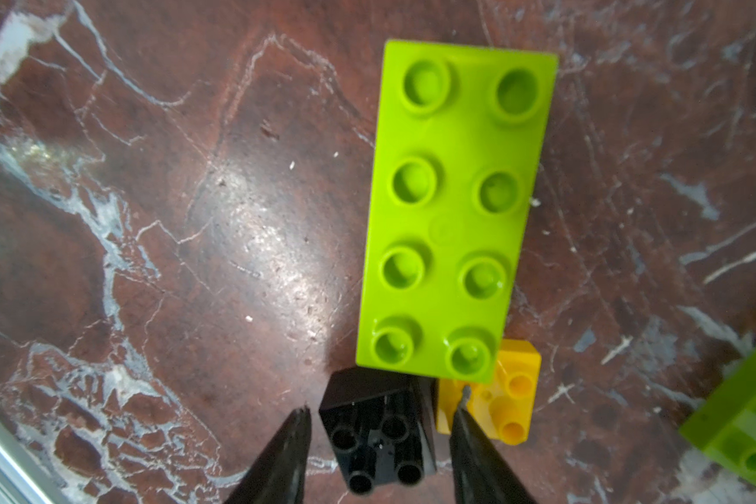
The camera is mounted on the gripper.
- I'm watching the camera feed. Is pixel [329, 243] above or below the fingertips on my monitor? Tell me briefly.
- Pixel [329, 243] appears above the fingertips in the photo.
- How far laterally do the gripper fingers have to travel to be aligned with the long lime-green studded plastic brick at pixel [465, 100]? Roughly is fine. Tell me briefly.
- Probably 16 millimeters to the right.
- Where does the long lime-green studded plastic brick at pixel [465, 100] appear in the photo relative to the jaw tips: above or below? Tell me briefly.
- The long lime-green studded plastic brick at pixel [465, 100] appears above the jaw tips in the photo.
